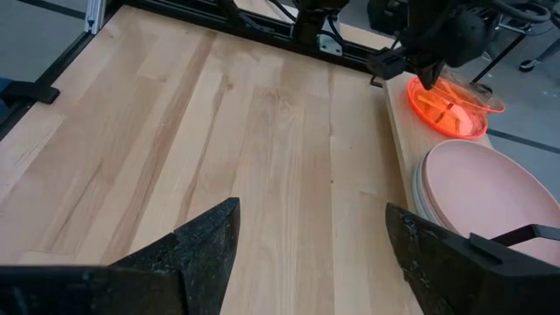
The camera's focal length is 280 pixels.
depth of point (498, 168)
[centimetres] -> 39.4 cm
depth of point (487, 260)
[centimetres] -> 6.1 cm
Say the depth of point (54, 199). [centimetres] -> 30.7 cm
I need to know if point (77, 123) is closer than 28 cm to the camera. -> no
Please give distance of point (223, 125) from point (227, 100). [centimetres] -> 5.6 cm
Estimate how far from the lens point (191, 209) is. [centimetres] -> 34.0 cm
